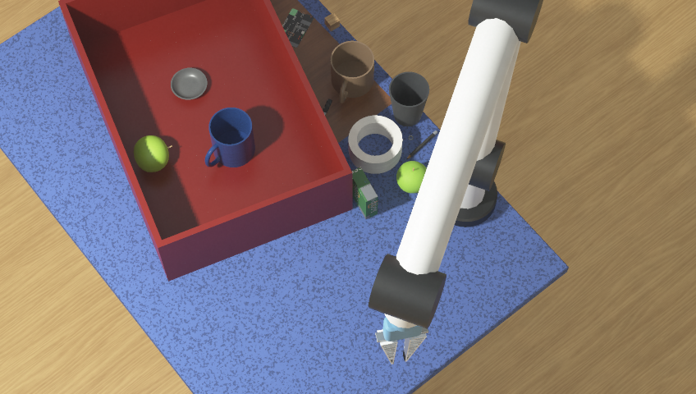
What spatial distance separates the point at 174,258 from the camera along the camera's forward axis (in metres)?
2.82

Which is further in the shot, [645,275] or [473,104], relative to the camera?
[645,275]

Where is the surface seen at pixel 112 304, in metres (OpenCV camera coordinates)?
(-0.618, 0.280, 3.800)

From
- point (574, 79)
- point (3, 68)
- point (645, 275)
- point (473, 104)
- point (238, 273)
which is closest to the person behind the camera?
point (473, 104)

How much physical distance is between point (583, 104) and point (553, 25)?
0.879ft

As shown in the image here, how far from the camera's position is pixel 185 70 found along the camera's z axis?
3083 millimetres

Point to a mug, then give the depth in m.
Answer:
(231, 138), 3.026 m

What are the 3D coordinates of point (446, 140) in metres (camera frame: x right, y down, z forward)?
(0.167, -0.095, 2.458)

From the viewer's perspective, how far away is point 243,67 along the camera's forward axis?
3103 millimetres

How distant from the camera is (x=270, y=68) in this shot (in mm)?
3101

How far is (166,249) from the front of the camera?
2.77 m

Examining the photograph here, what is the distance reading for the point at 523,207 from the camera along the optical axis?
12.831ft

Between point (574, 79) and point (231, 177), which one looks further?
point (574, 79)

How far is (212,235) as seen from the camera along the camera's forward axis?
2.79 m

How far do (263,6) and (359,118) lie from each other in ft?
1.01

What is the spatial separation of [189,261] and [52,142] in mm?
426

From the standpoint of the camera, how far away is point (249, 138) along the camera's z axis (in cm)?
293.0

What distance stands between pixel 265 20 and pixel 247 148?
0.949 feet
